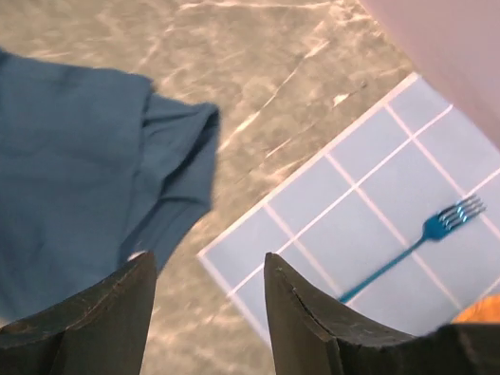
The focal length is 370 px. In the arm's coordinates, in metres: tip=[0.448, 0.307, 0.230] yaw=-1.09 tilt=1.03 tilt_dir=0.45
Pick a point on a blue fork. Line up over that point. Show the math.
Blue fork: at (457, 214)
Going straight down, the gripper lands at: (210, 269)
Offset right in the image ≈ 0.246 m
Offset up in the image ≈ 0.054 m
Image right, in the arm's axes = (cos(yaw), sin(yaw)) = (cos(-1.09), sin(-1.09)) = (0.462, -0.887)
Image up, in the arm's axes = (-sin(yaw), cos(yaw)) = (0.887, 0.462)
Move = offset right × image right + offset up × image up = 0.246 × (0.462, -0.887) + 0.054 × (0.887, 0.462) = (0.162, -0.193) m
Goal = tip + move = (0.448, 0.307) + (0.162, -0.193) = (0.610, 0.114) m
Distance to move = √(0.162² + (-0.193)²) = 0.252 m
Lined up already (within 0.02 m)? 0.252 ≥ 0.02, so no
